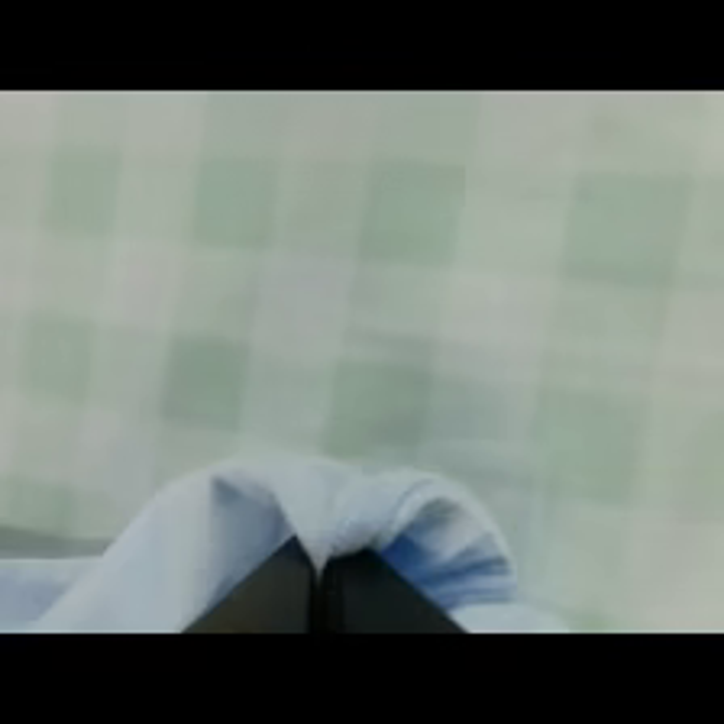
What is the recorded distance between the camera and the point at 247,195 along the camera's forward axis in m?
0.310

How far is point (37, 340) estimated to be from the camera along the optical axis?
0.342 m

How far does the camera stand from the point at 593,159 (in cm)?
26.6

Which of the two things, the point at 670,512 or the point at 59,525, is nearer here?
the point at 670,512

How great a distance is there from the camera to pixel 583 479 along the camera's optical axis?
26.3 cm

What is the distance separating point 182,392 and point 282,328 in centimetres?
5.3

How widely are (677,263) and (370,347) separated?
11.2 centimetres

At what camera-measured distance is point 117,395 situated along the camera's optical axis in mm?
330

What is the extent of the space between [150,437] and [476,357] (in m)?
0.145

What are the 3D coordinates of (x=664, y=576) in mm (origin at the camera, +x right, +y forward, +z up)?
(119, 253, -59)

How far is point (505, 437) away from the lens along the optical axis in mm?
272

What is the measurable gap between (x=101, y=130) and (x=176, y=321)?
0.095 metres

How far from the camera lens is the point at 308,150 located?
302 mm

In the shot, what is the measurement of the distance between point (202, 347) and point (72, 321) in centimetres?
6.6

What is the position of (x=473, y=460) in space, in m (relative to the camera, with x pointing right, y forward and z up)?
(0.059, 0.276, -0.022)

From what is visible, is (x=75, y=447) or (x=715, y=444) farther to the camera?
(x=75, y=447)

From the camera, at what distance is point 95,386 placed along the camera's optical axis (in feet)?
1.093

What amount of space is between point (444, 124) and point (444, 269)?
2.20 inches

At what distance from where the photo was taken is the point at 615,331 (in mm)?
261

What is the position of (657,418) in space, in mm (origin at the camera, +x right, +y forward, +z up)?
(118, 254, -5)
